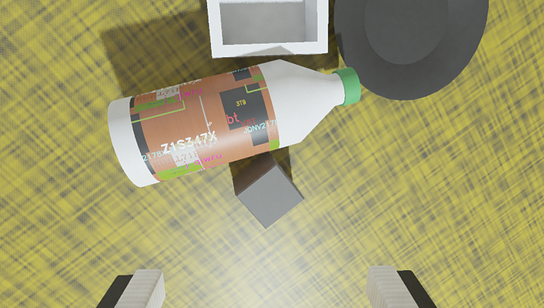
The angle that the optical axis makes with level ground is 71 deg.
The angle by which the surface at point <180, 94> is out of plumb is 34 deg.
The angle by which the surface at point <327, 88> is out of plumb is 56 deg.
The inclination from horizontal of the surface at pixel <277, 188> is 0 deg.
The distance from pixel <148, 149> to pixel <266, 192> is 10.1 cm.
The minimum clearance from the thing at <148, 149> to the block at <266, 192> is 1.1 cm.
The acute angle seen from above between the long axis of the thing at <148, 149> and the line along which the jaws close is 13 deg.
